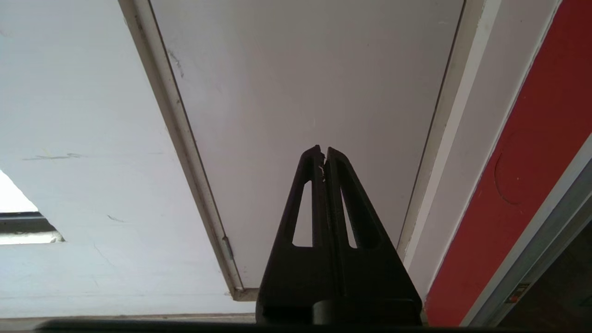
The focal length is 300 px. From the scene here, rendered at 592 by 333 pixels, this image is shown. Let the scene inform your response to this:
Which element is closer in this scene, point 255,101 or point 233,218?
point 255,101

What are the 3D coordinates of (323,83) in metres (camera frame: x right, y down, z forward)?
(0.042, -0.160, 0.566)

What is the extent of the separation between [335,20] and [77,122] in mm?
529

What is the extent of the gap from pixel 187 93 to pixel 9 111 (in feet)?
1.13

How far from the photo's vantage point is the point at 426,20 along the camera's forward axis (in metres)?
0.50

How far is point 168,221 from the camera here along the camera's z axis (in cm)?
77.2

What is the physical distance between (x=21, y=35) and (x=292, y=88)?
0.45 meters

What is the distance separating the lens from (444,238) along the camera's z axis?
2.663 feet

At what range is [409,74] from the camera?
55.5cm

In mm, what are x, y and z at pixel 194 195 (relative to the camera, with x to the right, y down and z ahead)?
(-257, 64, 723)

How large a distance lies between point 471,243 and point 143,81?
78.3 cm

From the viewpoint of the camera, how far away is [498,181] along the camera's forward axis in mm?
602

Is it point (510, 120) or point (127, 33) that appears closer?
point (127, 33)

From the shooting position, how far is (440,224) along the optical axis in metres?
0.78

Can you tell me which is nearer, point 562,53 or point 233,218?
point 562,53

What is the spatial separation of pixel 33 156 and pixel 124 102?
0.907 ft

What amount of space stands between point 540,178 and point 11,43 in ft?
2.96

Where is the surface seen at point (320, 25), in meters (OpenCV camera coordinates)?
(0.032, -0.239, 0.500)

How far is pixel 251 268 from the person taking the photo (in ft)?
3.17

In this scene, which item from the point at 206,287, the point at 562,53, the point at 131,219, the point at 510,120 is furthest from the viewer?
the point at 206,287

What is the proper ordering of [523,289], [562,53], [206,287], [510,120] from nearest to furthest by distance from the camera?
[562,53]
[510,120]
[523,289]
[206,287]

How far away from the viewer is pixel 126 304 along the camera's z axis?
1067mm

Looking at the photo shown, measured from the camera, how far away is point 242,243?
0.88 m
